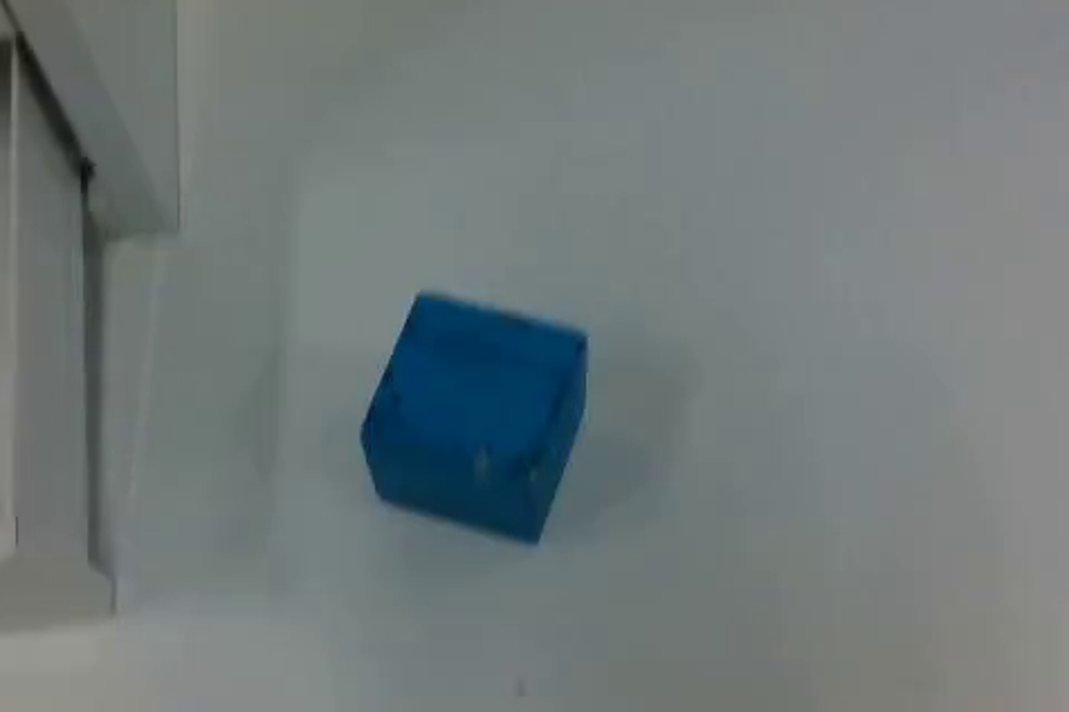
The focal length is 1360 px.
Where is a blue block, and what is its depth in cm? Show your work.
Pixel: (477, 414)
Edge pixels: (445, 519), (503, 311)
Span in the image = sqrt((503 - 445)**2 + (519 - 311)**2) = 216 px
True span ~ 6.3 cm
Depth = focal length * true span / span in the image = 1360 * 6.3 / 216 = 39.7 cm
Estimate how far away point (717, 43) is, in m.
0.485
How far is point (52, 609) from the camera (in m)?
0.391
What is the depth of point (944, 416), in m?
0.411
